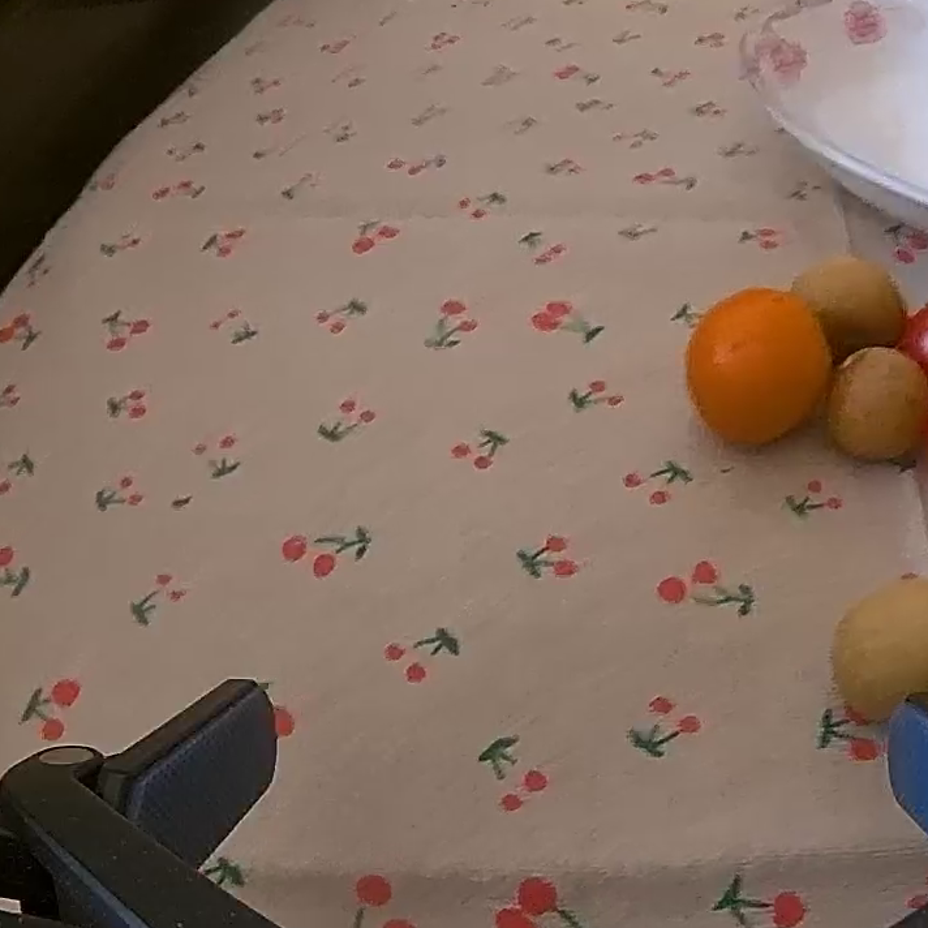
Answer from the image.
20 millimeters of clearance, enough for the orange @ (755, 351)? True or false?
false

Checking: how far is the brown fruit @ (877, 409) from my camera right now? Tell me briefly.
Depth: 210 millimeters.

